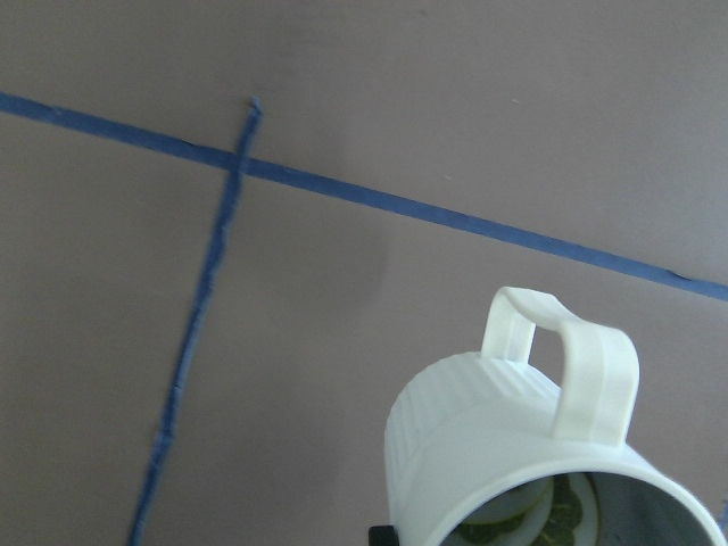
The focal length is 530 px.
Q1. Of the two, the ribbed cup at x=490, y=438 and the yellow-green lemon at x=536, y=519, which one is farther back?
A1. It's the yellow-green lemon.

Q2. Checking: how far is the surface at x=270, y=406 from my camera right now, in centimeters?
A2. Looks like 30.7 cm.

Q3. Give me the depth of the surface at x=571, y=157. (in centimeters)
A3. Approximately 32.6 cm.

